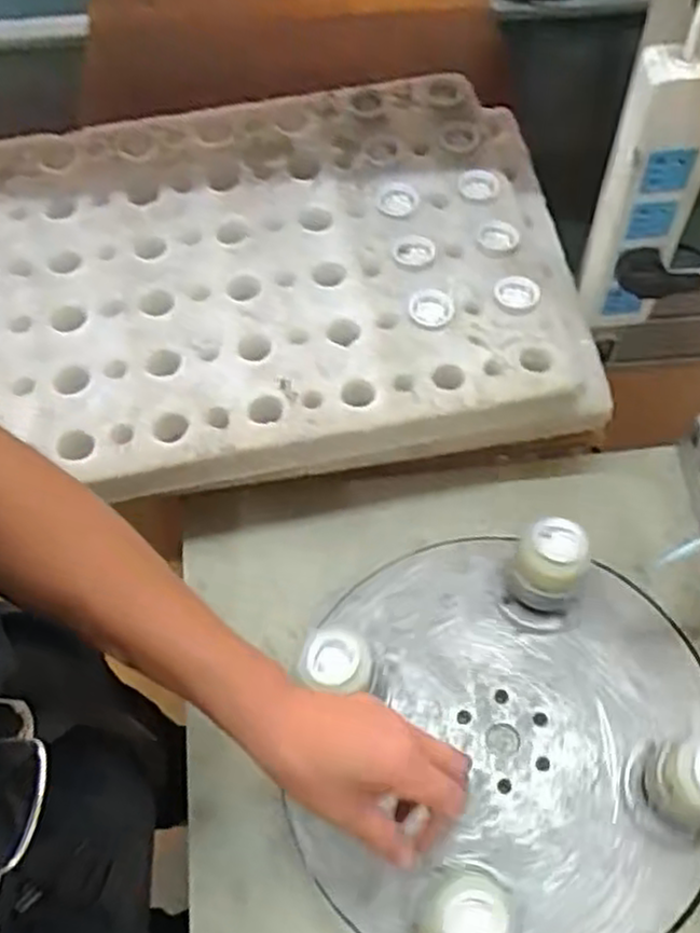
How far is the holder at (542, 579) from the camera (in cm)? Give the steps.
Opposite edges: (548, 517), (548, 629)
Actual size: about 8.9 cm
Apparent size = 629 - 517 = 112 px
Focal length: about 790 px
Distance from the camera = focal length * actual size / apparent size = 790 * 8.9 / 112 = 62.8 cm
